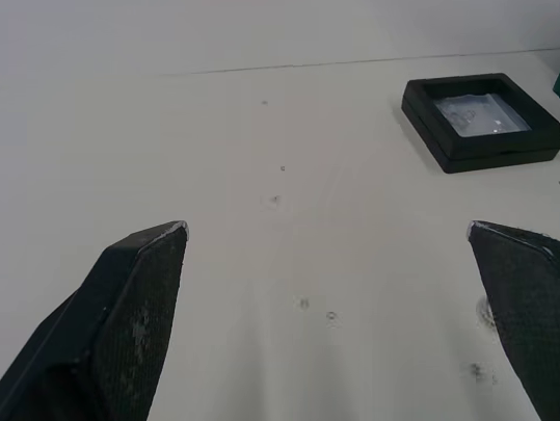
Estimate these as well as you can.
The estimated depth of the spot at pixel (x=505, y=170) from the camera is 0.222 m.
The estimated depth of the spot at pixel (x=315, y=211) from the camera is 0.205 m.
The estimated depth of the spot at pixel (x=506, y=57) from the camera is 0.312 m.
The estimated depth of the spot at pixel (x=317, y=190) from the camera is 0.215 m.
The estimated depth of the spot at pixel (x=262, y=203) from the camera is 0.209 m.
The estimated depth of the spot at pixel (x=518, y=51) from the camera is 0.318 m.
